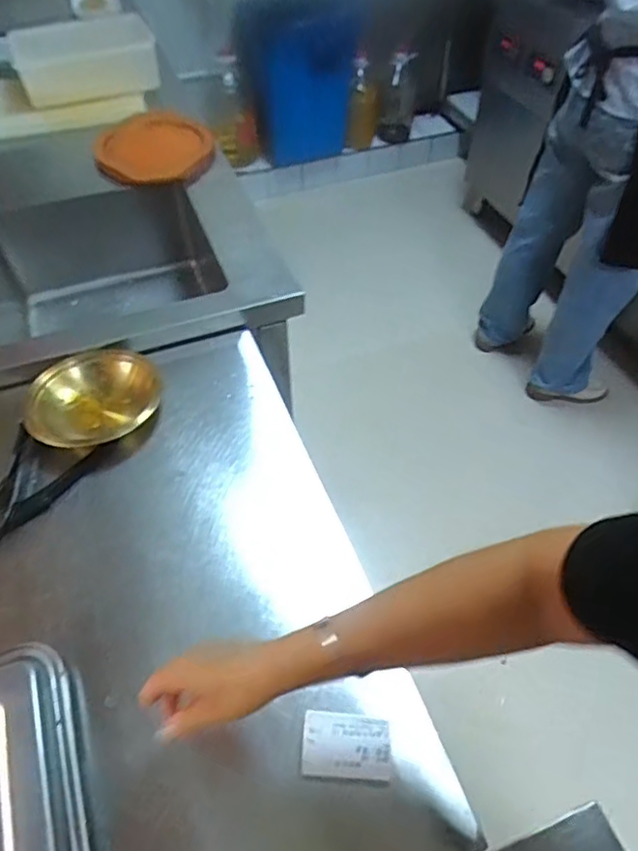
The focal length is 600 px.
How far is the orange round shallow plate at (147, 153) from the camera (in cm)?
119.4
